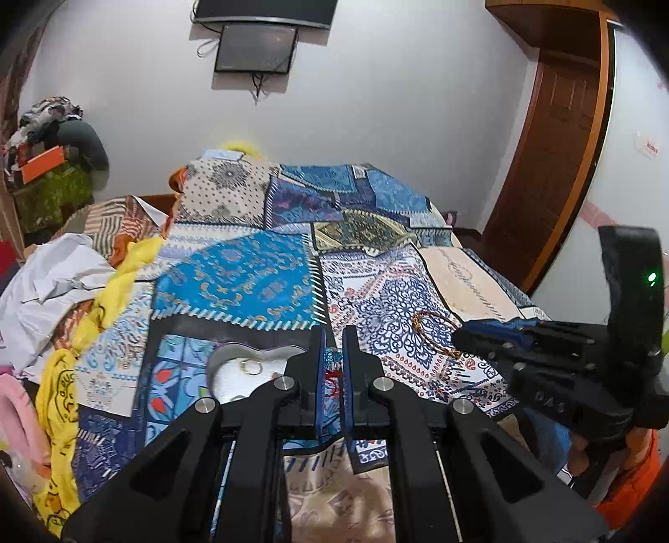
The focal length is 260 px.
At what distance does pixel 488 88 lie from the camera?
132.2 centimetres

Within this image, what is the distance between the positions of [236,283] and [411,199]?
67.5 cm

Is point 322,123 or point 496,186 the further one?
point 496,186

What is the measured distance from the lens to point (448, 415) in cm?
6.5

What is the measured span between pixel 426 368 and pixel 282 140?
144.0 cm

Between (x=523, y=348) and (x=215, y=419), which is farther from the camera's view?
(x=523, y=348)

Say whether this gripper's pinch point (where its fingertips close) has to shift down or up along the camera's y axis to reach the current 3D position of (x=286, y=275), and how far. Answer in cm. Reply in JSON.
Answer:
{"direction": "up", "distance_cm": 2.7}

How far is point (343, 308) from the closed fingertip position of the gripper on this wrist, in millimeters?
203

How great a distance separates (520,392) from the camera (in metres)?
0.101

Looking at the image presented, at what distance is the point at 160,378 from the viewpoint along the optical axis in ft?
0.630

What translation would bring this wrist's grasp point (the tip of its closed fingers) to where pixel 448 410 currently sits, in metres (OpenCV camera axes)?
(0.036, 0.010, -0.063)

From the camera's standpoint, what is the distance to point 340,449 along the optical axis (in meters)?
0.158

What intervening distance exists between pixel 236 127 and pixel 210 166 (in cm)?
85.7

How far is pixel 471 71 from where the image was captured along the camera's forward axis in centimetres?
122.3

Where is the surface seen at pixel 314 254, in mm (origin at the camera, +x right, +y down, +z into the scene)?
(-35, -24, 415)

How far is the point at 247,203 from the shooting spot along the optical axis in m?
0.574

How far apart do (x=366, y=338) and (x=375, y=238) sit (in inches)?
12.38

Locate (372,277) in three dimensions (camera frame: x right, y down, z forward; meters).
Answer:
(0.054, 0.012, 0.377)

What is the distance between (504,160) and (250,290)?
7.785 ft

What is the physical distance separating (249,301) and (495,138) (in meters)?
2.231

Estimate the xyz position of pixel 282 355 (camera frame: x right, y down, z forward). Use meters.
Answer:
(-0.050, 0.082, 0.232)

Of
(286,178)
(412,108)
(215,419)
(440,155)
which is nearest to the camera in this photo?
(215,419)

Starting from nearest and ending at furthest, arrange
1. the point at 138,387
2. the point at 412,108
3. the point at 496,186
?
the point at 138,387, the point at 412,108, the point at 496,186

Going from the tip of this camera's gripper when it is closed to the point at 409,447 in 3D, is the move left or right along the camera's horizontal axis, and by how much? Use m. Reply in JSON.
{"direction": "right", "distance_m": 0.019}

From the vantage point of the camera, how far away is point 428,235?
678mm

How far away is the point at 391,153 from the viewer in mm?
1549

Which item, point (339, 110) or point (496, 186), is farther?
point (496, 186)
